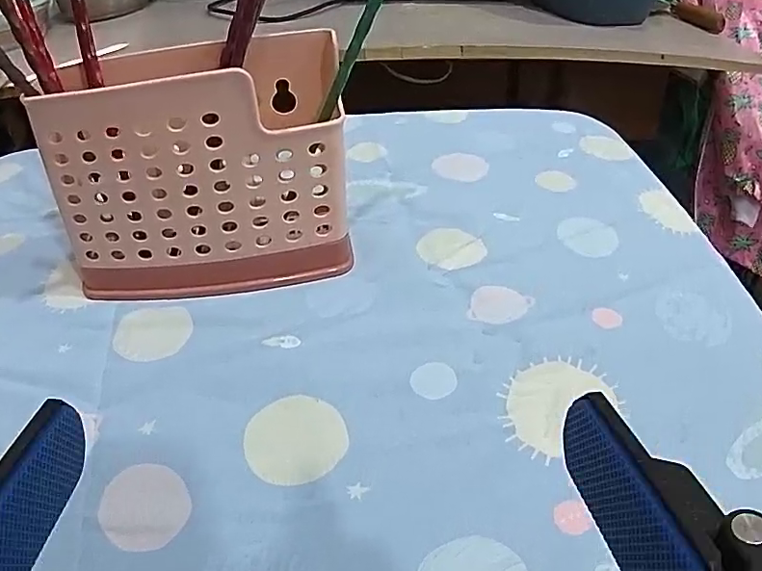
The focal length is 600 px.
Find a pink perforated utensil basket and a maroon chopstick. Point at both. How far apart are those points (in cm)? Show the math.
Pink perforated utensil basket: at (196, 177), depth ≈ 33.8 cm
Maroon chopstick: at (83, 34), depth ≈ 33.1 cm
Offset in the image plane ≈ 11.7 cm
Depth offset = 33.8 - 33.1 = 0.7 cm
Distance = √(offset in the image plane² + depth offset²) = √(11.7² + 0.7²) = 11.7 cm
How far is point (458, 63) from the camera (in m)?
0.76
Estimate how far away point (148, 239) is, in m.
0.36
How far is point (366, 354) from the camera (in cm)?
33.1
